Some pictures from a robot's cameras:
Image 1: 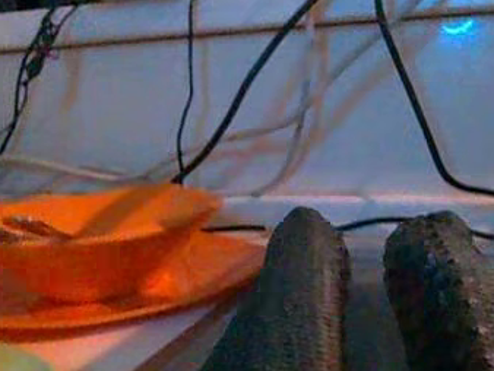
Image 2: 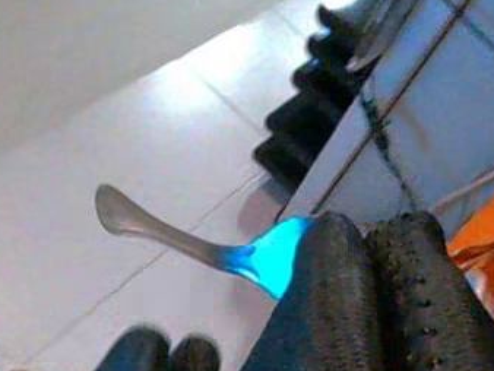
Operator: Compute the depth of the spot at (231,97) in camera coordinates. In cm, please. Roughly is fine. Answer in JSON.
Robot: {"result_cm": 115}
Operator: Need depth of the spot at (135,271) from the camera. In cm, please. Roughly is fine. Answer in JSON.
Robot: {"result_cm": 94}
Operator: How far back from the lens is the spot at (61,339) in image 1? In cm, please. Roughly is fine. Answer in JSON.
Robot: {"result_cm": 39}
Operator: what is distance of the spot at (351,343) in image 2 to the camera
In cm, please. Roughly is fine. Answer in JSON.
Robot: {"result_cm": 6}
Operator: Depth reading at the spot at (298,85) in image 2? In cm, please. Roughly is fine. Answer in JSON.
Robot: {"result_cm": 86}
